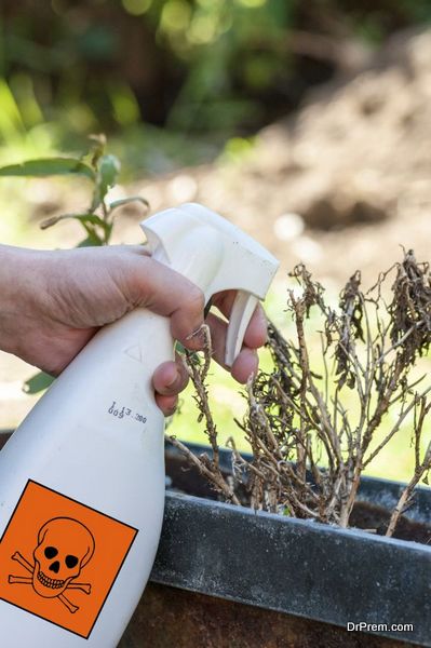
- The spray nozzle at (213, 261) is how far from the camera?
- Depth: 39.0 inches.
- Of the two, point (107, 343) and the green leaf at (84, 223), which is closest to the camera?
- Should be point (107, 343).
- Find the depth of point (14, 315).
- Maybe 41.4 inches.
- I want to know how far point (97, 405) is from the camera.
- Estimated at 37.6 inches.
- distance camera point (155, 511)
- Its depth is about 37.7 inches.
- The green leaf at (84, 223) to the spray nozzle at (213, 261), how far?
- Around 8.8 inches.
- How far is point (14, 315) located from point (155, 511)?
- approx 7.2 inches
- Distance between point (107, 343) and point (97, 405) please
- Around 1.8 inches, point to point.
